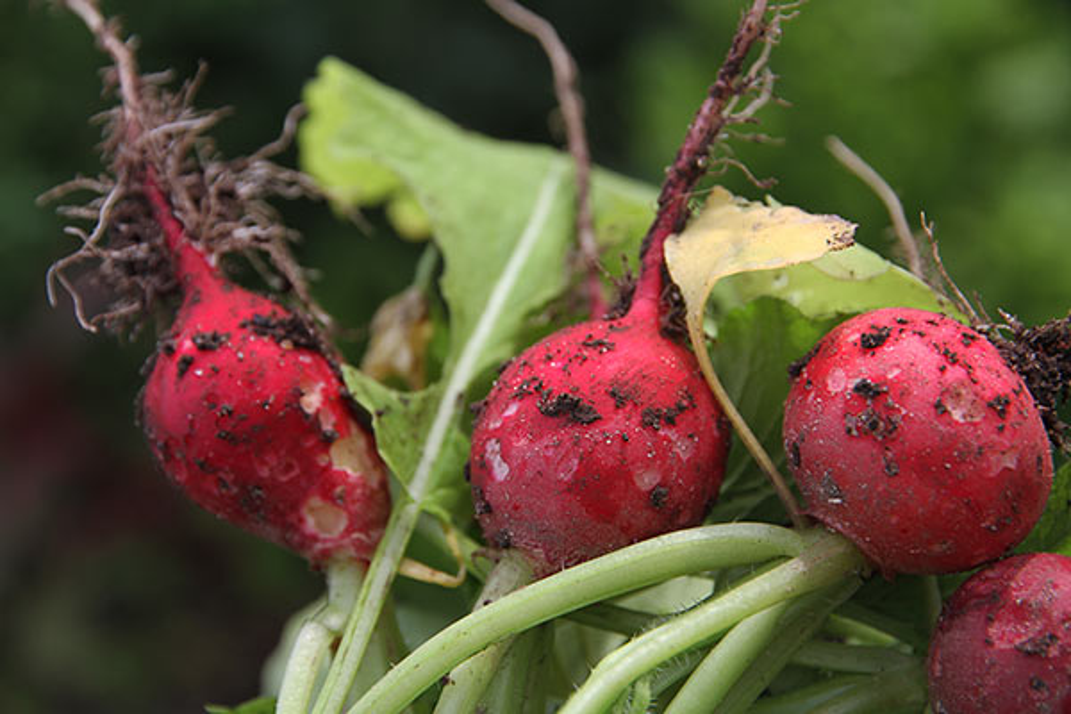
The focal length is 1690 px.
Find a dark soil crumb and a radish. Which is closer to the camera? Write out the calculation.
Dark soil crumb: pixel (284, 329), depth ≈ 19.9 cm
Radish: pixel (597, 438), depth ≈ 17.7 cm
Depths: 17.7 < 19.9
Closer to the camera: radish
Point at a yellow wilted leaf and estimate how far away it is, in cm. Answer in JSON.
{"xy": [745, 252], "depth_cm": 18.1}
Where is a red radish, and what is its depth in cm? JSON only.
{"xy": [259, 418], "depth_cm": 19.2}
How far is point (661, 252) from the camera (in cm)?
19.1
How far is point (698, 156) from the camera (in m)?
0.19
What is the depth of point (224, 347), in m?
0.19
